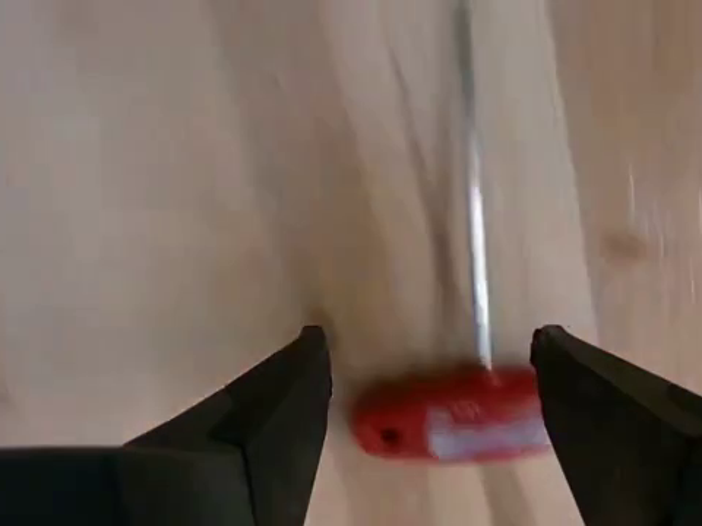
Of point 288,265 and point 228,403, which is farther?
point 288,265

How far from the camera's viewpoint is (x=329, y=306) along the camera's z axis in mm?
138

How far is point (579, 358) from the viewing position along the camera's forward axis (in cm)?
8.0

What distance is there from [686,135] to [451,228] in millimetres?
72

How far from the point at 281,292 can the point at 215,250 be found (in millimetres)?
22

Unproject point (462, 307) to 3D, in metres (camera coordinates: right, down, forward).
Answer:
(0.033, 0.013, 0.137)

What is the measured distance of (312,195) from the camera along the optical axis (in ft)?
0.436

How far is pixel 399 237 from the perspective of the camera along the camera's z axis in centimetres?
13.4

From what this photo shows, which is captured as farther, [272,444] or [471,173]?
[471,173]

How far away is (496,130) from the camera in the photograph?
0.419 feet

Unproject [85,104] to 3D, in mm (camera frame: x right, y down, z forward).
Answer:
(-70, -42, 131)

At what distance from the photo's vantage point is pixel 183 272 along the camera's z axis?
0.138 m

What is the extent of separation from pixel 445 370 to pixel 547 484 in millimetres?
52

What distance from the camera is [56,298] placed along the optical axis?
14.1cm

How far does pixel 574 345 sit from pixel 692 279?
7.5 cm

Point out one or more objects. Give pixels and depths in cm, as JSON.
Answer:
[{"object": "red T-handle", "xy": [457, 417], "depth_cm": 12.7}]

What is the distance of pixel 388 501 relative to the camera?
14.9 centimetres
